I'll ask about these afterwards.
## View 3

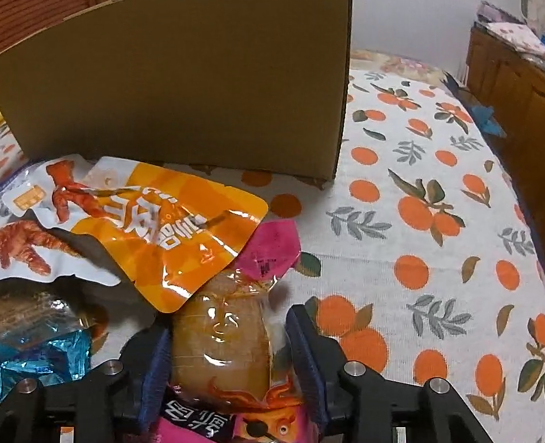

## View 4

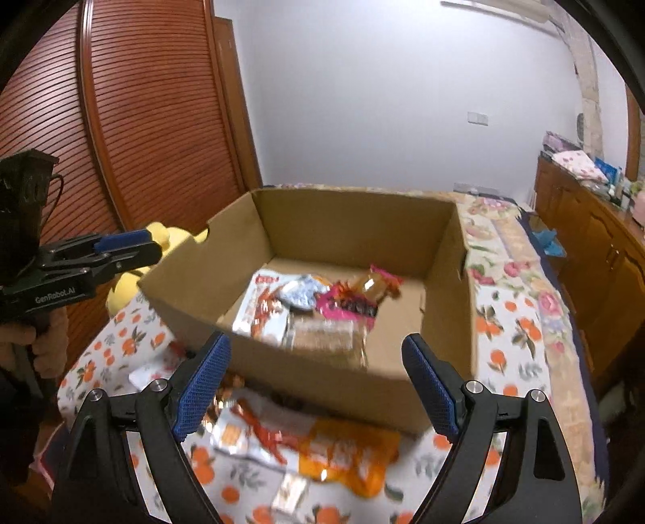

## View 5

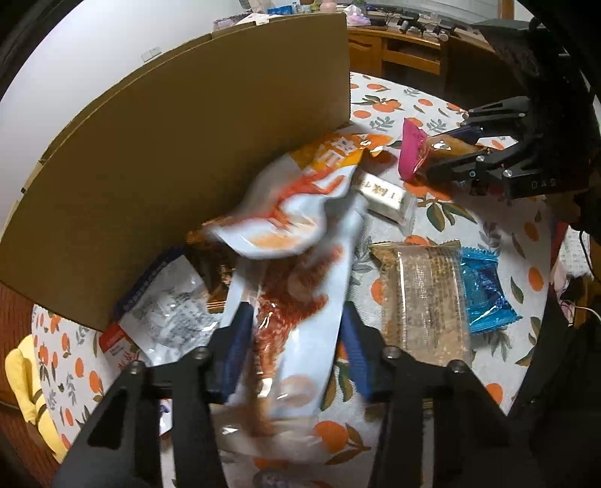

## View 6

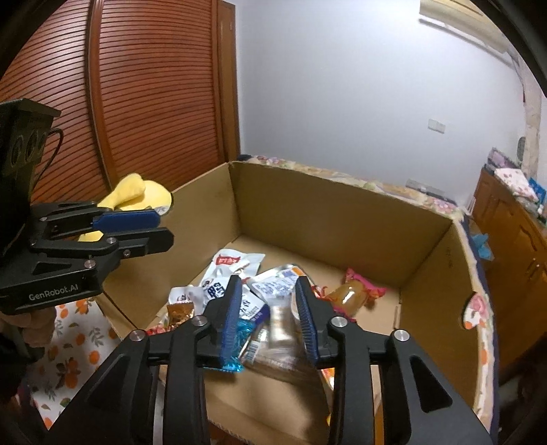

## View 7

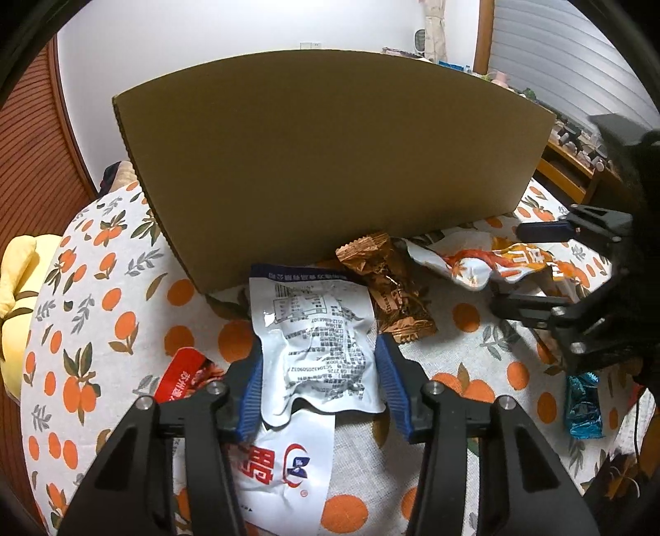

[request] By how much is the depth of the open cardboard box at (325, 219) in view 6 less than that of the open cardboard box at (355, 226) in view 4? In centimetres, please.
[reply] 8.4 cm
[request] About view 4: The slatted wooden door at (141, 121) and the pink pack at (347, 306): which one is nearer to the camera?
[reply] the pink pack
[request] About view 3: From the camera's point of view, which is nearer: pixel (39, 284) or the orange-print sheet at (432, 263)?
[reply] pixel (39, 284)
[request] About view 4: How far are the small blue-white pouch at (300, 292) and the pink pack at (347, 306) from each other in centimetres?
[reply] 6.4 cm
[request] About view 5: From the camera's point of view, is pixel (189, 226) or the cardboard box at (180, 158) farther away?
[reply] pixel (189, 226)
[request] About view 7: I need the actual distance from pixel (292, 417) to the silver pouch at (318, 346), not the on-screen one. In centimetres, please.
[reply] 3.3 cm
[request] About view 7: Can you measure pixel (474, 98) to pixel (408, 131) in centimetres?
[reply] 4.9 cm
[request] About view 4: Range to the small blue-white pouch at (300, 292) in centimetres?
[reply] 32.7 cm
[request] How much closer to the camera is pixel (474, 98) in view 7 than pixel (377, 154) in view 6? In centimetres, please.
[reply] 155.3 cm
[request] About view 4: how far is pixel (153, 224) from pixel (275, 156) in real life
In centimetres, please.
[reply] 174.8 cm
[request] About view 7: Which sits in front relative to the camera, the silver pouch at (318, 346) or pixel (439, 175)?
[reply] the silver pouch at (318, 346)
